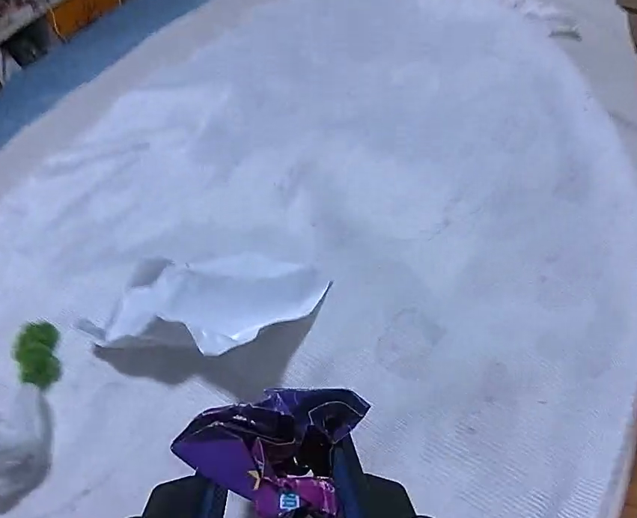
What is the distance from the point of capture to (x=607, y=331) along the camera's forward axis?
174 mm

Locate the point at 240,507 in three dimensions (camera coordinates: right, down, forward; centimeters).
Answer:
(-2.4, 8.0, 13.2)

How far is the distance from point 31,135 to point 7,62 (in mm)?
1416

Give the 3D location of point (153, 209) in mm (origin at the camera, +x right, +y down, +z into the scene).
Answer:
(-111, -36, 299)

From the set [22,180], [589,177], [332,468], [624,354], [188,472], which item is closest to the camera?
[332,468]

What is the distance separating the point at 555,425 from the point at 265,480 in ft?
0.380

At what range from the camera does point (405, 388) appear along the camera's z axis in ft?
0.530

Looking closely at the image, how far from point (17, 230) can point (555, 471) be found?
0.448 metres

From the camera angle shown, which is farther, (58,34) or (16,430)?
(58,34)

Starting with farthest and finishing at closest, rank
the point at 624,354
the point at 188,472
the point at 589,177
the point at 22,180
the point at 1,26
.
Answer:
the point at 1,26
the point at 22,180
the point at 589,177
the point at 624,354
the point at 188,472

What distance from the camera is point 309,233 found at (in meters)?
0.224

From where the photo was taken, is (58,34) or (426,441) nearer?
(426,441)

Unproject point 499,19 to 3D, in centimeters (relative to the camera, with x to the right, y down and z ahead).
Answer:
(17.3, -23.1, 37.1)

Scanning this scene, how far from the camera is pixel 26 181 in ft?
1.536

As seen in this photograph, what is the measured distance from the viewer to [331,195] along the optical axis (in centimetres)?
24.3

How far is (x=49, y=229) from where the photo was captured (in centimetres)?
34.3

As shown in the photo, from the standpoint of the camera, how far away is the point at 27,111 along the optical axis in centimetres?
82.4

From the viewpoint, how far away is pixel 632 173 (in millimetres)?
228

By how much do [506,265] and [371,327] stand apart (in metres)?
0.072

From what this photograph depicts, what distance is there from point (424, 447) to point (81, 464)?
0.128 meters

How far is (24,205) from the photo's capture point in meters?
0.413

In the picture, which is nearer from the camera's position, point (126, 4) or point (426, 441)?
point (426, 441)

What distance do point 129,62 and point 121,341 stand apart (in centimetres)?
73.1
